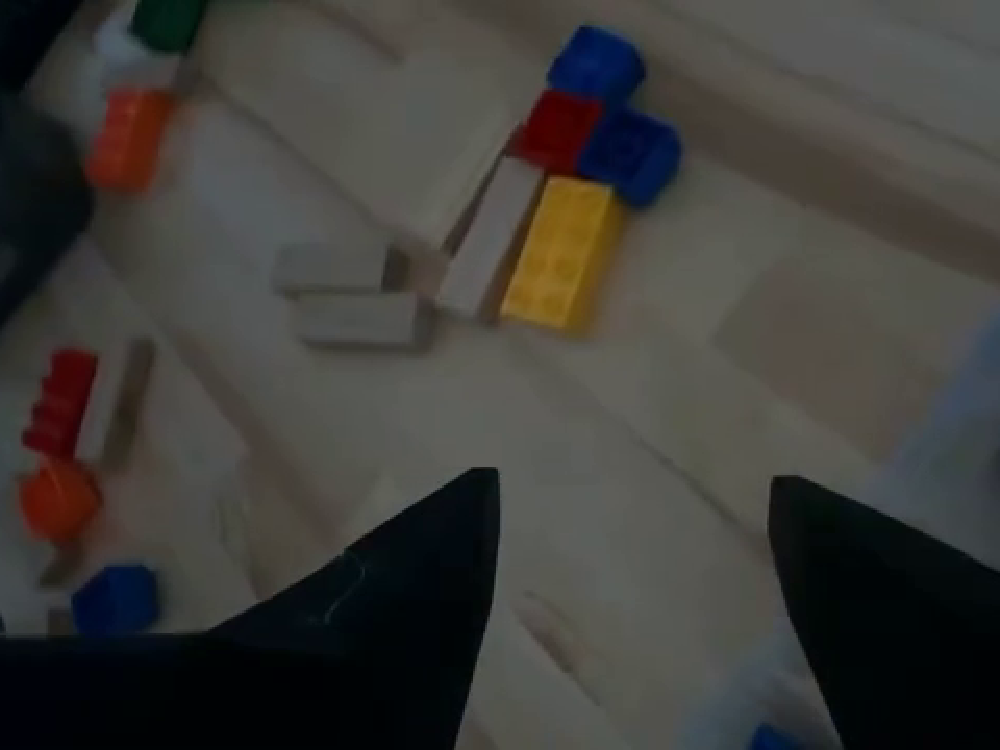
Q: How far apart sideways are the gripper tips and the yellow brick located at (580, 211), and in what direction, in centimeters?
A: Left 1.0 cm.
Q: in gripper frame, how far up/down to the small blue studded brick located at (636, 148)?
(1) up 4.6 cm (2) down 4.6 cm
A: 1
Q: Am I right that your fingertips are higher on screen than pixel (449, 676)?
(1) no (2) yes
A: 2
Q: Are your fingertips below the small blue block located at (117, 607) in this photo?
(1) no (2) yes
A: 1
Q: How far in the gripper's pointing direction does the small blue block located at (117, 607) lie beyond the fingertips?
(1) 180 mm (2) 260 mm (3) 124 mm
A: 1
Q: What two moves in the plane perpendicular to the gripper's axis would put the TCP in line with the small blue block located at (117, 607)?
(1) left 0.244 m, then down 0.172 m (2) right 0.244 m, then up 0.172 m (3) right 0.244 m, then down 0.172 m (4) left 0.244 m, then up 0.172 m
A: 1
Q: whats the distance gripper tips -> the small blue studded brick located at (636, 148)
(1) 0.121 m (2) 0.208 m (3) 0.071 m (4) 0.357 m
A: 2
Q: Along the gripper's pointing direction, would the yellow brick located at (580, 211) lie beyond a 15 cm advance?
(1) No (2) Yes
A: 2
